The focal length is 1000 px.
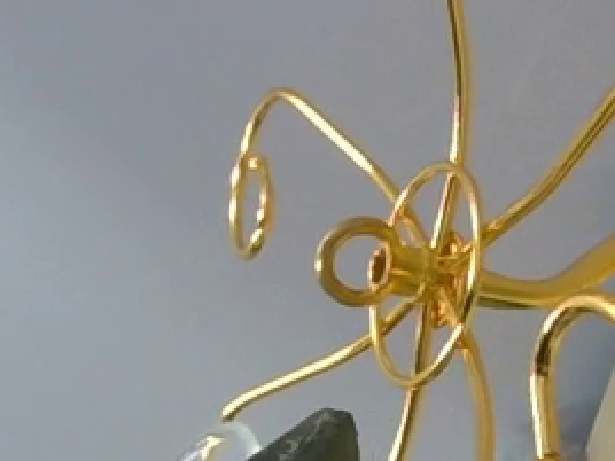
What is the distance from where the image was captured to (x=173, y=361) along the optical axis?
2.153ft

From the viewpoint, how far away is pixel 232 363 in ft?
2.18

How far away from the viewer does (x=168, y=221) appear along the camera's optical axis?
63.2cm

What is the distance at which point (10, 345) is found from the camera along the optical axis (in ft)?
2.08

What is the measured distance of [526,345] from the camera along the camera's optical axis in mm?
706

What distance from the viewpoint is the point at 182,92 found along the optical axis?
61.3 cm

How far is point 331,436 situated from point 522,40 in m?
0.55

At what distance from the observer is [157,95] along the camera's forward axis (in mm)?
610

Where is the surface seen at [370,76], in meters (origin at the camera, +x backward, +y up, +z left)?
(-0.631, 0.093, -0.041)

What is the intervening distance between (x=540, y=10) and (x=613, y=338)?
23.9 cm

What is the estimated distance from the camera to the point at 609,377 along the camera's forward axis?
70.8 cm

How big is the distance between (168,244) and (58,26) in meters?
0.13

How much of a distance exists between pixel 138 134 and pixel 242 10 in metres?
0.09

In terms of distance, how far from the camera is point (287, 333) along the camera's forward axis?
0.67 metres

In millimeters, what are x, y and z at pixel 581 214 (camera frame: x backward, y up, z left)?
(-684, 13, -190)

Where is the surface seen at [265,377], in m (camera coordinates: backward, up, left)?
(-0.672, -0.096, 0.025)
